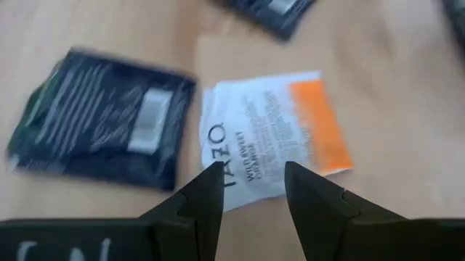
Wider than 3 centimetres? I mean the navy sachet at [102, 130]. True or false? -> True
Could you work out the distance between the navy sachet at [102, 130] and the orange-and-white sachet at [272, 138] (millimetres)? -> Around 84 millimetres
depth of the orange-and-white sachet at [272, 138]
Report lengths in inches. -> Around 5.0 inches
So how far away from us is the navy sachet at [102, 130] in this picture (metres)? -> Around 0.110 metres
